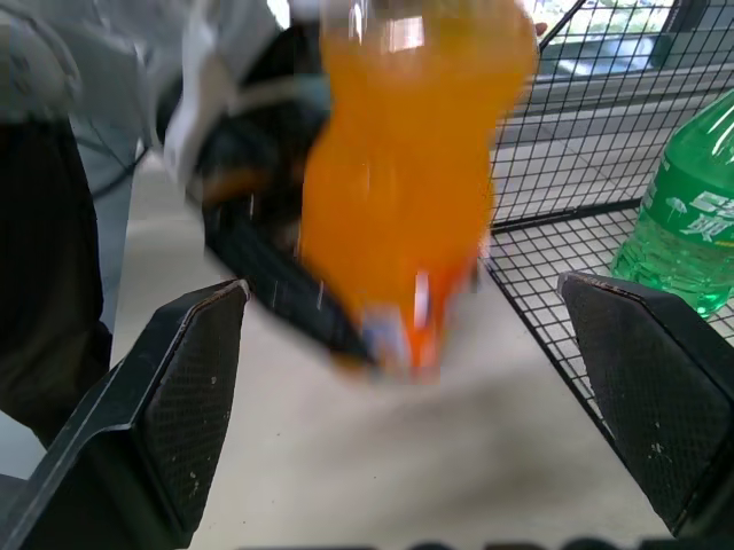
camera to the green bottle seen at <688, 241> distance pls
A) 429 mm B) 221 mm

B) 221 mm

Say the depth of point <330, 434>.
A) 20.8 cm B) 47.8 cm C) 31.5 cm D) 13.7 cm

A) 20.8 cm

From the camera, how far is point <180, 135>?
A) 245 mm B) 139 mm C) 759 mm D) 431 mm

B) 139 mm

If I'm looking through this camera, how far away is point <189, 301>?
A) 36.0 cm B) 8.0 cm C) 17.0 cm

B) 8.0 cm

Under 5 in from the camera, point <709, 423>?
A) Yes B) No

A) Yes

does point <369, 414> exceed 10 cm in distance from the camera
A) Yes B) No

A) Yes

